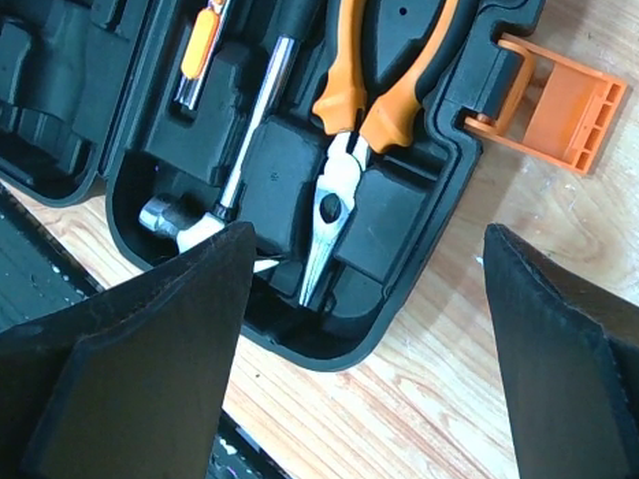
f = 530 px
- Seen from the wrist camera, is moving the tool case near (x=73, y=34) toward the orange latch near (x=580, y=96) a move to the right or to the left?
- Right.
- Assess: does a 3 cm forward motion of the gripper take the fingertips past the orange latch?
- Nope.
